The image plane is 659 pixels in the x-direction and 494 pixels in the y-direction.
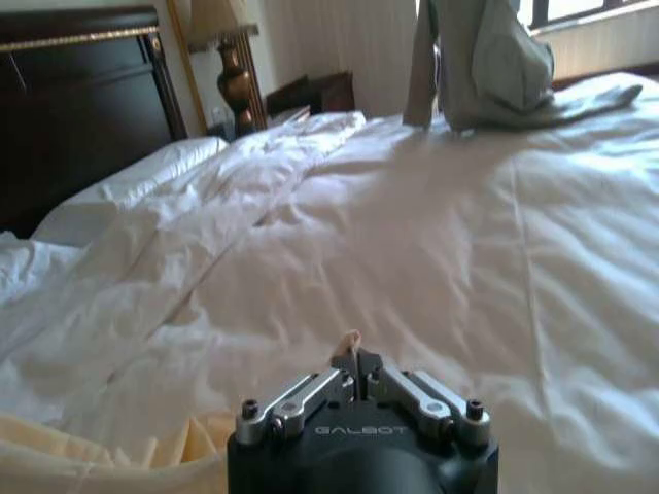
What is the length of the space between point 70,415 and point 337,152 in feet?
3.161

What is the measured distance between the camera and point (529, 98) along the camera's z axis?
93.6 centimetres

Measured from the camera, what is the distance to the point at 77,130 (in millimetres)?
1465

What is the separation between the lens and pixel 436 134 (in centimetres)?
116.9

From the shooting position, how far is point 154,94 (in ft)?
5.961

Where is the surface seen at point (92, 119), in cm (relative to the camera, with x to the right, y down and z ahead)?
(-110.5, -45.3, 151.9)

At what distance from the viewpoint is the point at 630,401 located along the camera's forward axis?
1.052 feet

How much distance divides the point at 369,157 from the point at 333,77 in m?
2.214

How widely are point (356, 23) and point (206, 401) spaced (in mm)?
3140

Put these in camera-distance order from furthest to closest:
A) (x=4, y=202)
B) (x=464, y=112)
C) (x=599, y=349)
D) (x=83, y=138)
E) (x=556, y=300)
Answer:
(x=83, y=138)
(x=4, y=202)
(x=464, y=112)
(x=556, y=300)
(x=599, y=349)

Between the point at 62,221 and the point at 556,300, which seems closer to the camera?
the point at 556,300

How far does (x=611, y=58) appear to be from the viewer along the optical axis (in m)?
3.339

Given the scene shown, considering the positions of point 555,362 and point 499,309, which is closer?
point 555,362

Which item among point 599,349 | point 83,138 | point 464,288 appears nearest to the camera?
point 599,349

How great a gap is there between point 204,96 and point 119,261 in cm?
162.4

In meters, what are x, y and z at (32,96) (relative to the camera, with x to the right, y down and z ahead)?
(-1.191, -0.461, 1.316)

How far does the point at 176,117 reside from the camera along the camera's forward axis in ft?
6.287

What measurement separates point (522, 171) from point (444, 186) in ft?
0.556

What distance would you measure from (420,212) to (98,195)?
122.9 centimetres

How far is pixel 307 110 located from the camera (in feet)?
7.527

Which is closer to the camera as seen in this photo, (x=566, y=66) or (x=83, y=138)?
(x=83, y=138)

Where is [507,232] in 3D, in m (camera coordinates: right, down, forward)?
(0.304, -0.026, 0.587)

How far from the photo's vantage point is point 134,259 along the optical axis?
0.778m
